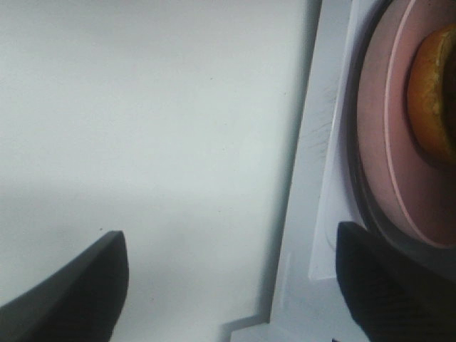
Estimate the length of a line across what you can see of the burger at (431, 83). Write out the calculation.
Actual size ≈ 9.4 cm
Endpoints: (431, 33), (431, 156)
Size in the image = 156 − 33 = 123 px
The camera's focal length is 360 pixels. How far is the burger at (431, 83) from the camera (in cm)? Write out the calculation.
Depth = focal length × actual size ÷ size in the image = 360 × 9.4 ÷ 123 = 27.5 cm
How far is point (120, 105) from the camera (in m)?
0.203
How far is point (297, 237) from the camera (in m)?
0.247
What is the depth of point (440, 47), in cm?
25.6
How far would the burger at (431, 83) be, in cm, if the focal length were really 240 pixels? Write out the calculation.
Depth = focal length × actual size ÷ size in the image = 240 × 9.4 ÷ 123 = 18.3 cm
